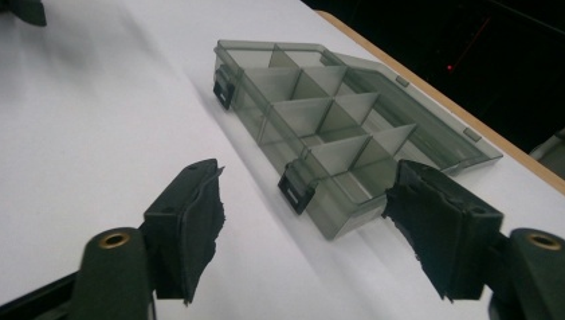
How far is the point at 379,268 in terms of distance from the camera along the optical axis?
0.624 ft

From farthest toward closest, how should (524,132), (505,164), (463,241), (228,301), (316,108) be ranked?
(524,132), (505,164), (316,108), (228,301), (463,241)

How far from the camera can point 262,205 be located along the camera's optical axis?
0.200 metres

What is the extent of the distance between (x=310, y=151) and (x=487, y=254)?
12.4 cm

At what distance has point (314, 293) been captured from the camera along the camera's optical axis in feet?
0.542

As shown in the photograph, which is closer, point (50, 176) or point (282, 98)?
point (50, 176)

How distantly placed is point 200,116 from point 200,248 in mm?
186

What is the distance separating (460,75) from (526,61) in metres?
0.578

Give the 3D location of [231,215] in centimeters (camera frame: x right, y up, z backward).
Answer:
(-3.3, -3.6, -18.7)

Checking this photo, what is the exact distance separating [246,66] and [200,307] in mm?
225

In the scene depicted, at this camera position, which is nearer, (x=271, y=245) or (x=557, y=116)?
(x=271, y=245)

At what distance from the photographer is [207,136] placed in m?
0.233

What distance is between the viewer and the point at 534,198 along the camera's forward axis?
0.308 meters

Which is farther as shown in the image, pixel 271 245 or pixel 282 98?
pixel 282 98

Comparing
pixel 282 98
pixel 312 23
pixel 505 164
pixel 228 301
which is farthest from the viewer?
pixel 312 23

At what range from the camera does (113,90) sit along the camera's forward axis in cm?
24.0

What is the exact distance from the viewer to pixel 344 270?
0.181 m

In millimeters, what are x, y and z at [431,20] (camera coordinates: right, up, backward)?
(669, 625, -1306)

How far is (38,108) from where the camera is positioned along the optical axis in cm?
20.4

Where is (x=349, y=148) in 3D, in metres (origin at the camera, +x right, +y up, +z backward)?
(0.050, 0.008, -0.218)

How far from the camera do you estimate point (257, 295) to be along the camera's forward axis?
156 millimetres

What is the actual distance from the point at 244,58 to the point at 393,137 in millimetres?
160

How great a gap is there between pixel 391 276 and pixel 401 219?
113 millimetres
